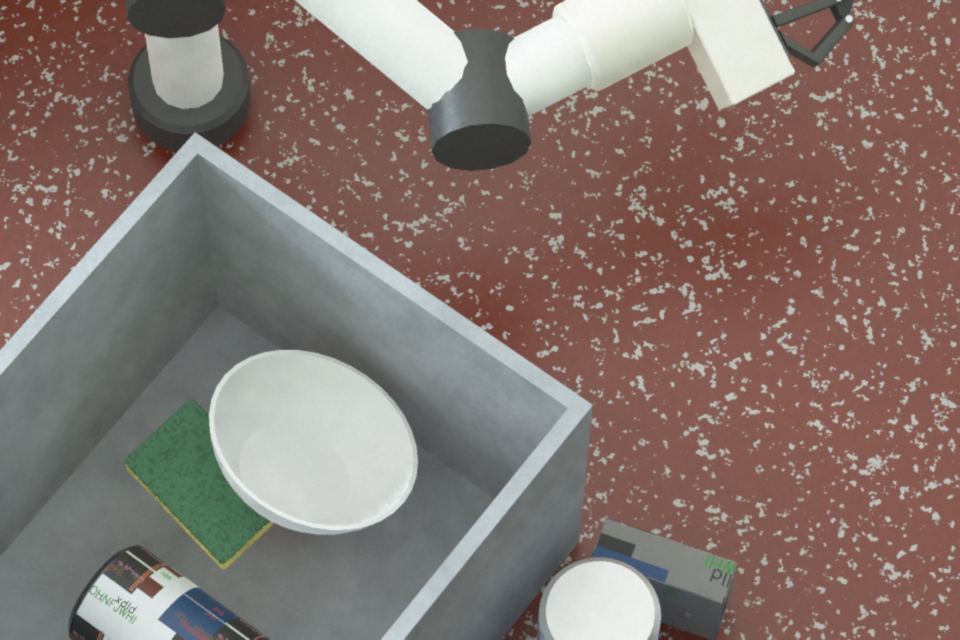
The straight-line distance between the sponge at <196, 485> and the box at <674, 576> is 1 ft.
The box at <674, 576> has a depth from the camera of 7 ft.
The surface at <481, 388> sits 7 ft from the camera.
The depth of the surface at <158, 184> is 7 ft.
The sponge at <196, 485> is at a depth of 7 ft.
